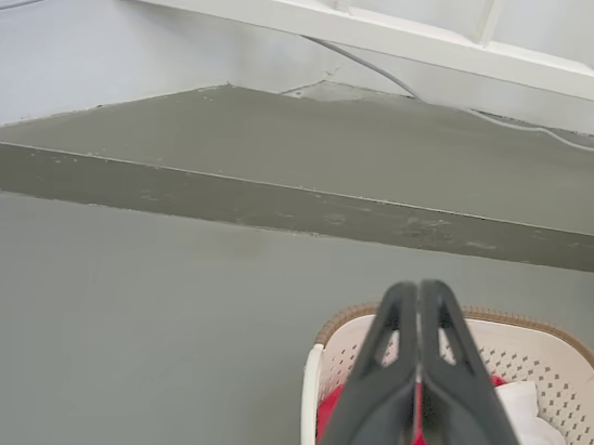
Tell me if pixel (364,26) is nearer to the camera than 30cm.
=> No
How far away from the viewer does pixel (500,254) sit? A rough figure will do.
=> As far as I can tell, pixel (500,254) is 77cm from the camera.
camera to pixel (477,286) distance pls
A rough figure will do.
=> In camera coordinates, pixel (477,286) has a depth of 73cm.
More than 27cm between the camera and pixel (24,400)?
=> Yes
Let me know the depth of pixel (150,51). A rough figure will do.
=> The estimated depth of pixel (150,51) from the camera is 80cm.
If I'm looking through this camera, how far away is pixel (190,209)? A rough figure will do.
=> Measured from the camera, pixel (190,209) is 76cm away.
